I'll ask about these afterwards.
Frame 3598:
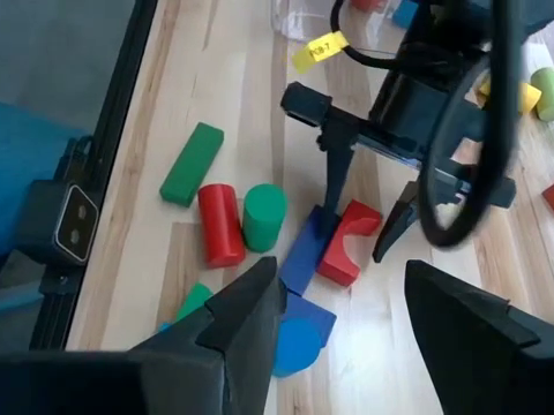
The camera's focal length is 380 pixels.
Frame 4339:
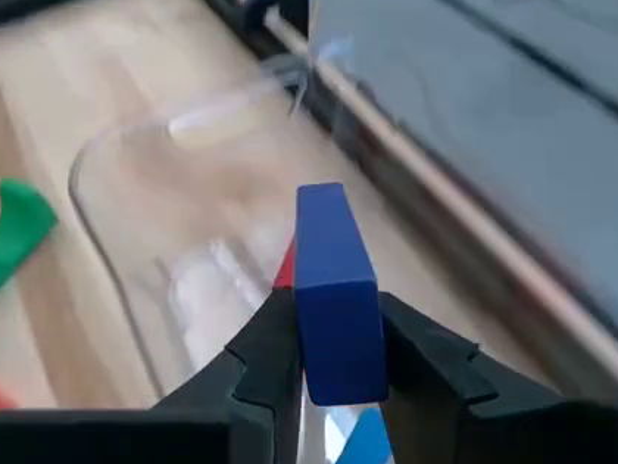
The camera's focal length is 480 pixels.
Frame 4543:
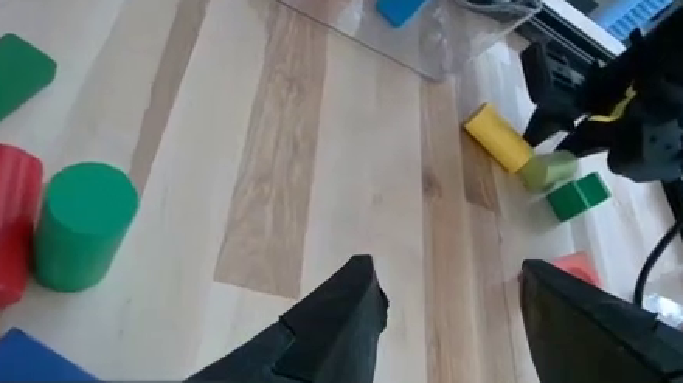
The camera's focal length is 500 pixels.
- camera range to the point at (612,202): 521 mm
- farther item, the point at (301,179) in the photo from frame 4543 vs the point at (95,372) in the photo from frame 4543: the point at (301,179) in the photo from frame 4543
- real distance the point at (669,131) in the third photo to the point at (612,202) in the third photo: 209 mm
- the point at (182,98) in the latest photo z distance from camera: 307 mm
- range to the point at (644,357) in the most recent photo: 59 mm
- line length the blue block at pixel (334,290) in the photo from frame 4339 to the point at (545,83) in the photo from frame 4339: 1675 mm
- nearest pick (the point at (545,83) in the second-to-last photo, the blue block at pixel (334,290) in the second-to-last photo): the blue block at pixel (334,290) in the second-to-last photo
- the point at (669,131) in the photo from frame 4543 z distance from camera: 330 mm
